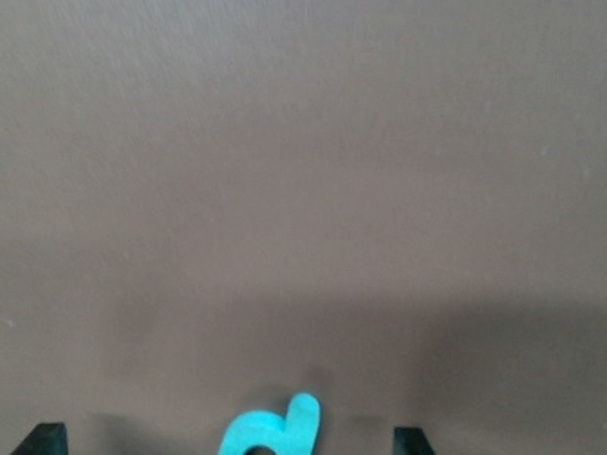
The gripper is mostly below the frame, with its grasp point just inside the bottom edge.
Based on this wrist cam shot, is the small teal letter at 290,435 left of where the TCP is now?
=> No
